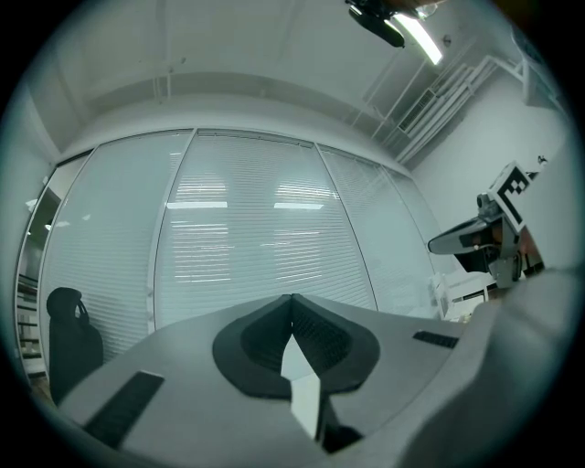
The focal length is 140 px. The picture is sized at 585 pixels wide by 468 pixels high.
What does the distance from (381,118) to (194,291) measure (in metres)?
3.439

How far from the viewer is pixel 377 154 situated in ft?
6.162

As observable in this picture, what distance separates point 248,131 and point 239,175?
59.3 centimetres

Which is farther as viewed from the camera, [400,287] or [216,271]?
[400,287]

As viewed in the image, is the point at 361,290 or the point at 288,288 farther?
the point at 361,290

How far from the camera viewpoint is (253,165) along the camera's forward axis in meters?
0.869

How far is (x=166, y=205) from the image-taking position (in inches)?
22.32

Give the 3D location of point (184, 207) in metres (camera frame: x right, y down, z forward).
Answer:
(-0.557, -0.125, 0.595)

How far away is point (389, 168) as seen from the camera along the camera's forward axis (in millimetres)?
1797

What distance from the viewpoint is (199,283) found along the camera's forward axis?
19.18 inches

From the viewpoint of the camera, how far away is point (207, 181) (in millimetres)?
704

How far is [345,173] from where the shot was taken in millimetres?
1199

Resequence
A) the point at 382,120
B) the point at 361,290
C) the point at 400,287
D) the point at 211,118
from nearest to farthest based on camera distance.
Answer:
the point at 361,290, the point at 400,287, the point at 211,118, the point at 382,120

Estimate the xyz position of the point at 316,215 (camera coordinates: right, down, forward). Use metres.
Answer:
(0.148, -0.107, 0.844)

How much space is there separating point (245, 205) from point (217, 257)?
0.313 metres

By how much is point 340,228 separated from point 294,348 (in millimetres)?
709

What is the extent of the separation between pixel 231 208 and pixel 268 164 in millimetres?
454

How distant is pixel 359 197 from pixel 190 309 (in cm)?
132.4

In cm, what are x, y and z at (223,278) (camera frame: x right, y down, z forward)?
(-29.3, 19.4, 53.0)

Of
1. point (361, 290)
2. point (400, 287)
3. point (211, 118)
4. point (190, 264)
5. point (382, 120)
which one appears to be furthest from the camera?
point (382, 120)

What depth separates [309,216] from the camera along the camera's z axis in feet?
2.694

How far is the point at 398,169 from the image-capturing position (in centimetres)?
194.2

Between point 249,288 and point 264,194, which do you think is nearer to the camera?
point 249,288
